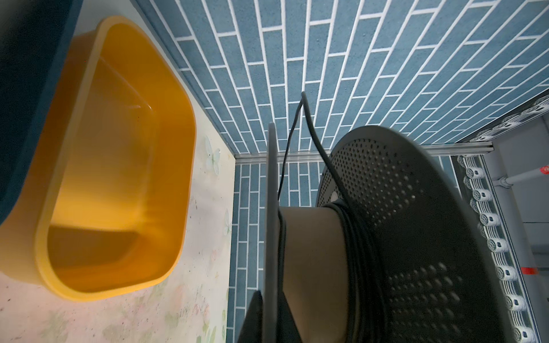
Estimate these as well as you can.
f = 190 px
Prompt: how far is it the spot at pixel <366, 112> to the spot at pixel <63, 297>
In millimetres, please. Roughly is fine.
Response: 654

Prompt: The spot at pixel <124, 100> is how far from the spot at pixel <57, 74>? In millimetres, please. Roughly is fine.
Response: 136

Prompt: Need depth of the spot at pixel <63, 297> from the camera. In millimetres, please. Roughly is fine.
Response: 130

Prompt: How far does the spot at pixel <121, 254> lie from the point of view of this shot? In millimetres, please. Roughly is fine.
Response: 242

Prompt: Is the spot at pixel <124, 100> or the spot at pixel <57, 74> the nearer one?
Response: spot at pixel <57, 74>

